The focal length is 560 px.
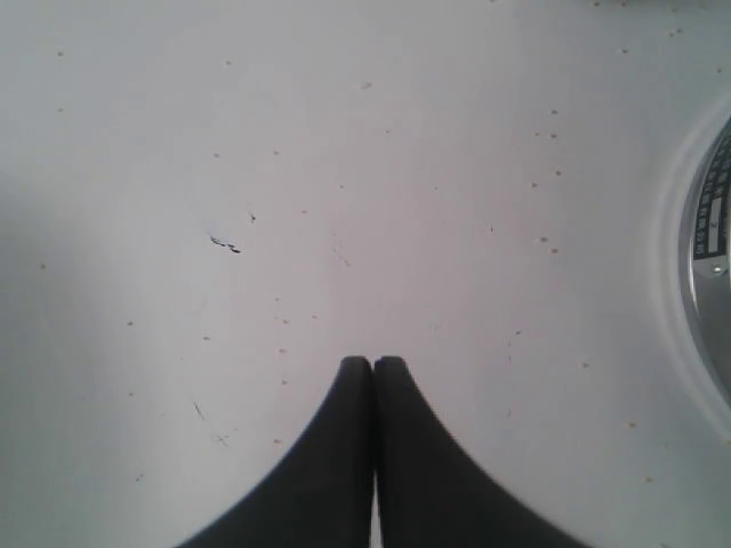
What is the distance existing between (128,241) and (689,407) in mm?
244

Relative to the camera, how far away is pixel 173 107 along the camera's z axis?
0.835 ft

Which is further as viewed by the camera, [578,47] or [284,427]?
[578,47]

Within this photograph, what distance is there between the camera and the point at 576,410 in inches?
9.07

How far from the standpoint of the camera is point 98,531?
22.8 cm

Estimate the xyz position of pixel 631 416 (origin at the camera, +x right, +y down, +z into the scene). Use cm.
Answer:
(10.8, 6.8, 22.9)

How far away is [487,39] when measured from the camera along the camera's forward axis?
0.255m

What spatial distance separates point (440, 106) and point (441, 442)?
0.193 metres

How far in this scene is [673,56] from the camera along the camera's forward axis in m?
0.251

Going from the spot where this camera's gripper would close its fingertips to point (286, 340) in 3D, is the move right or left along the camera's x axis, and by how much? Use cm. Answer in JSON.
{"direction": "left", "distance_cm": 3.4}

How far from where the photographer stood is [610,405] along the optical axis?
0.755 ft

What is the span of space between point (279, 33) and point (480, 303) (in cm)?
15.1

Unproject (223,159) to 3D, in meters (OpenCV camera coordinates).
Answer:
(-0.062, -0.040, 0.250)

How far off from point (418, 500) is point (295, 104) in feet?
0.694

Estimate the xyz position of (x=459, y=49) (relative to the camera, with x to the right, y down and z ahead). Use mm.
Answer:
(43, -90, 254)

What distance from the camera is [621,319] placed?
235 mm

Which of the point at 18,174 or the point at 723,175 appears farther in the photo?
the point at 18,174

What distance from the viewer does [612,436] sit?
0.228 m

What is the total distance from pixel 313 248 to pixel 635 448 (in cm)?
15.4

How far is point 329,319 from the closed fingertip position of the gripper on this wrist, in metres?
0.120

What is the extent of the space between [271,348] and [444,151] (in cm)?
11.4

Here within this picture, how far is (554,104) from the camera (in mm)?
249

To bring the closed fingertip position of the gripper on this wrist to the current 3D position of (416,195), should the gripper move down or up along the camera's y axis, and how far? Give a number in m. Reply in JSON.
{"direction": "up", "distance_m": 0.055}

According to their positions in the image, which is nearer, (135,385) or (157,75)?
(135,385)

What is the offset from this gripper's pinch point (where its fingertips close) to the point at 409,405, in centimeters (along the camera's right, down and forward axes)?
(0.6, -0.6, -2.6)
